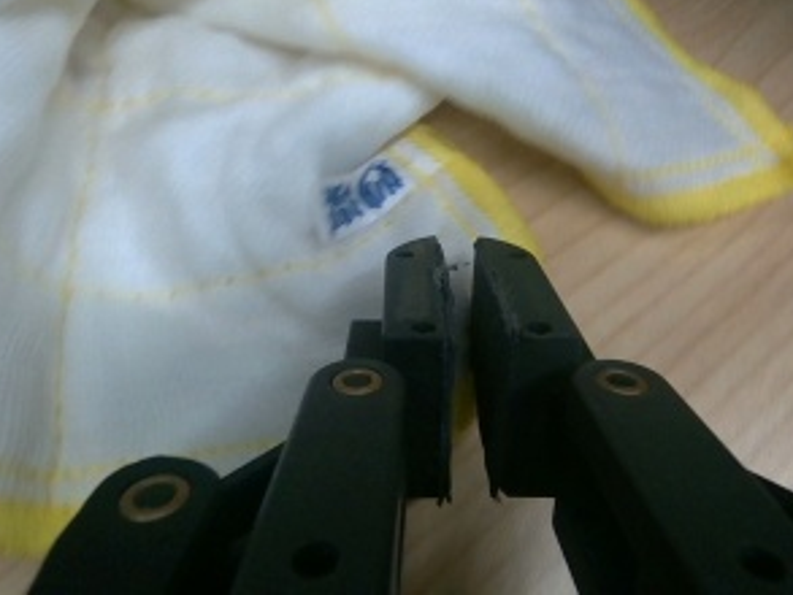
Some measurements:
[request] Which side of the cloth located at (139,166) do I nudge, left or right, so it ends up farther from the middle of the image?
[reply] right
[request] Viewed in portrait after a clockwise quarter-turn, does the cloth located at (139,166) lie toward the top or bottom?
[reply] top
